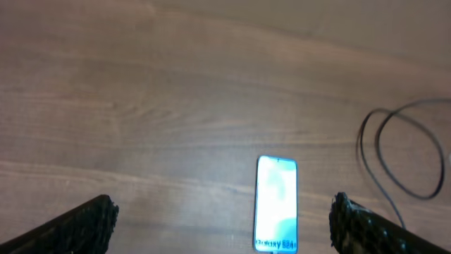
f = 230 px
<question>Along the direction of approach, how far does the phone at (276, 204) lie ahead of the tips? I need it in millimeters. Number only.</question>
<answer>229</answer>
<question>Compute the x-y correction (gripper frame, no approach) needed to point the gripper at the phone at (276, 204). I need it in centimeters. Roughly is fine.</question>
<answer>right 9, down 23</answer>
